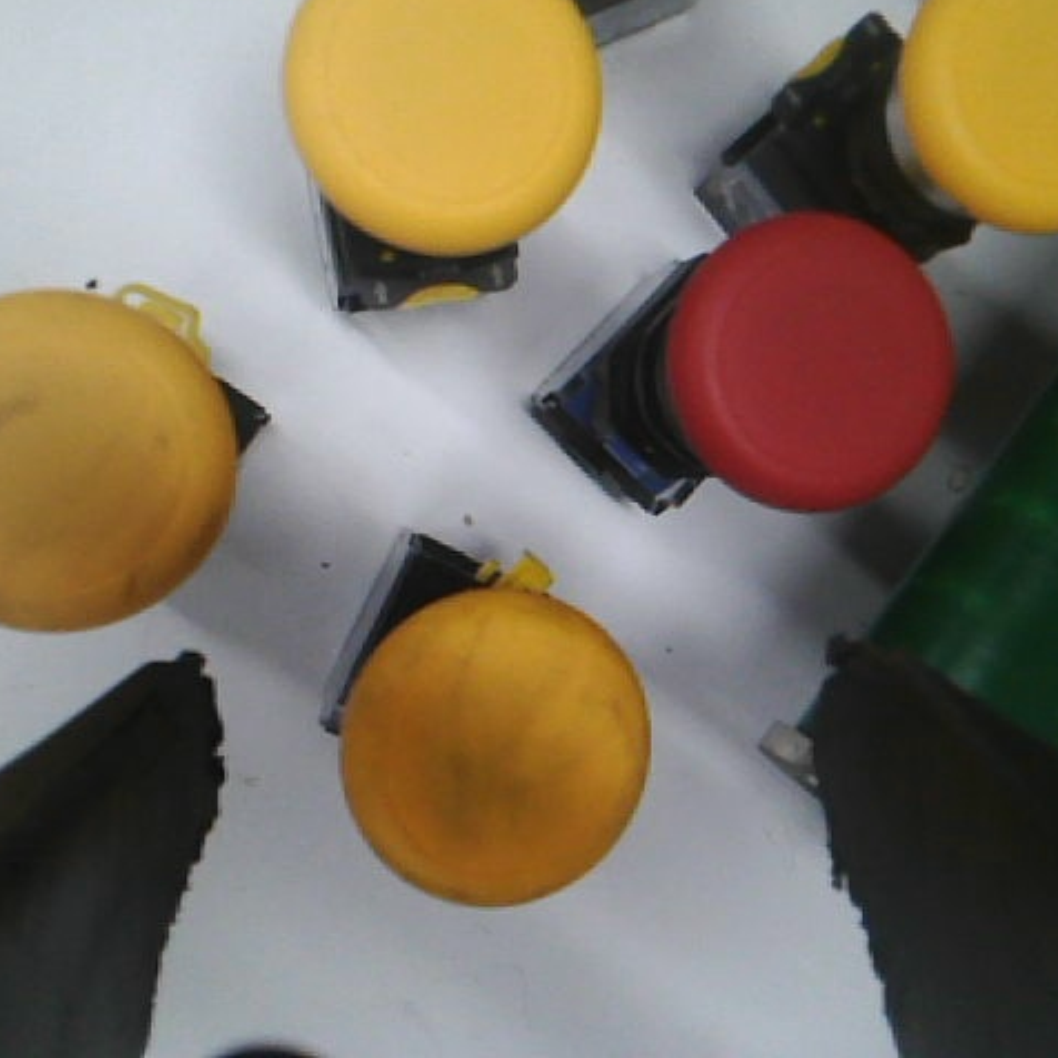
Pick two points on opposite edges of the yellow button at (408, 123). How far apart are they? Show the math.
True size ~ 3.7 cm
Edges: (290, 123), (599, 123)
Size in the image = 599 - 290 = 309 px
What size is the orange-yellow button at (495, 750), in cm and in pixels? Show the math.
True size ~ 3.7 cm
Edges: (495, 590), (495, 903)
Size in the image = 903 - 590 = 313 px
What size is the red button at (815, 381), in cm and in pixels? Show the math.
True size ~ 3.8 cm
Edges: (763, 222), (856, 503)
Size in the image = sqrt((856 - 763)**2 + (503 - 222)**2) = 296 px
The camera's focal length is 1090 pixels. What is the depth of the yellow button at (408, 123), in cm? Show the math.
Depth = focal length * true size / size in the image = 1090 * 3.7 / 309 = 13.1 cm
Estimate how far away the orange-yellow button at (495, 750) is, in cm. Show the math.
Depth = focal length * true size / size in the image = 1090 * 3.7 / 313 = 12.9 cm
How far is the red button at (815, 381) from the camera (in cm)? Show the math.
Depth = focal length * true size / size in the image = 1090 * 3.8 / 296 = 14.0 cm
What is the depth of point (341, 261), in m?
0.170
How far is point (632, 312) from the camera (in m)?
0.188
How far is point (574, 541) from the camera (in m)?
0.211
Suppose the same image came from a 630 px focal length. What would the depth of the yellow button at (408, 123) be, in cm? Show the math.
Depth = focal length * true size / size in the image = 630 * 3.7 / 309 = 7.5 cm
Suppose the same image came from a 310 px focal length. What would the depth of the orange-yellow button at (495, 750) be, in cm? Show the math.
Depth = focal length * true size / size in the image = 310 * 3.7 / 313 = 3.7 cm
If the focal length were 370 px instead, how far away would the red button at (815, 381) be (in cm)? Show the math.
Depth = focal length * true size / size in the image = 370 * 3.8 / 296 = 4.8 cm
